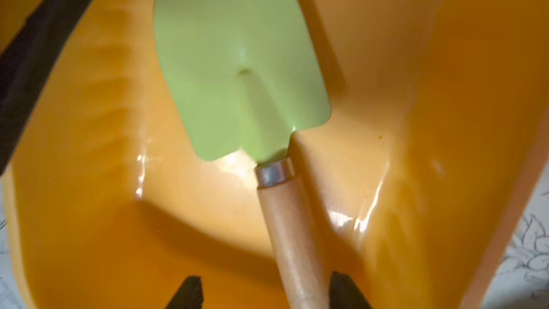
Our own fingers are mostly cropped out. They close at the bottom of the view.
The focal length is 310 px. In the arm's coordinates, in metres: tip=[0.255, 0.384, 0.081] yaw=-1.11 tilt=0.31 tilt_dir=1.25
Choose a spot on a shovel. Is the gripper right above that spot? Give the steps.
Shovel: at (245, 48)
Spot straight below the gripper: (291, 214)
Gap right in the picture ~ -0.025 m
Gap up in the picture ~ 0.067 m
Picture right, in the arm's axes = (cos(yaw), sin(yaw)) = (cos(-1.11), sin(-1.11)) = (0.445, -0.896)
Picture up, in the arm's axes = (-sin(yaw), cos(yaw)) = (0.896, 0.445)
Move = gap right * picture right + gap up * picture up = -0.025 * (0.445, -0.896) + 0.067 * (0.896, 0.445) = (0.049, 0.052) m
New position = tip + move = (0.255, 0.384) + (0.049, 0.052) = (0.304, 0.436) m
Length of the move = sqrt(0.049**2 + 0.052**2) = 0.071 m
Lined up (within 0.02 m)? 0.071 >= 0.02, so no
